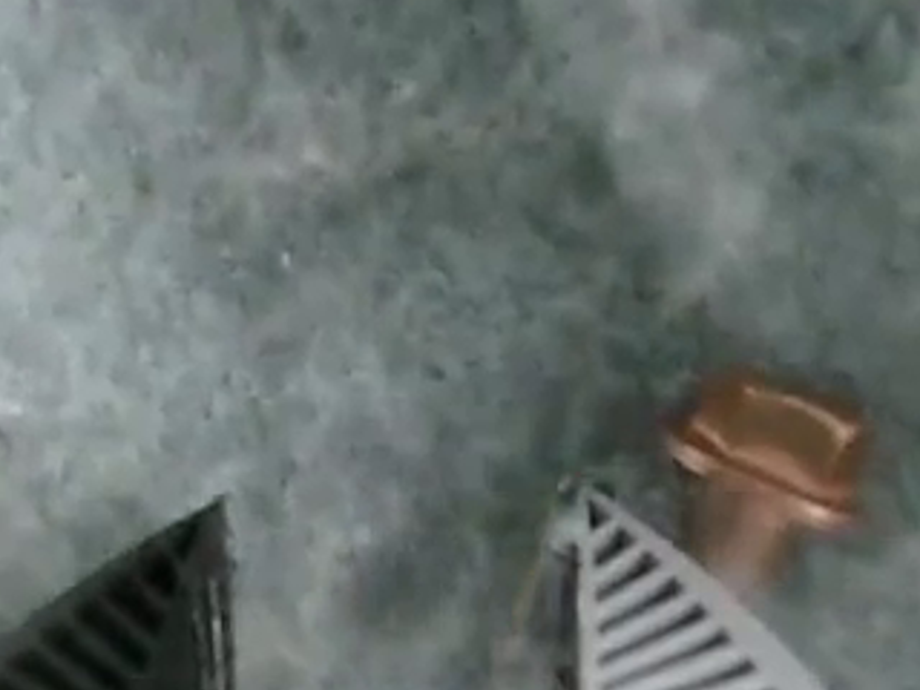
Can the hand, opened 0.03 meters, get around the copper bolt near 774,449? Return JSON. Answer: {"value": true}
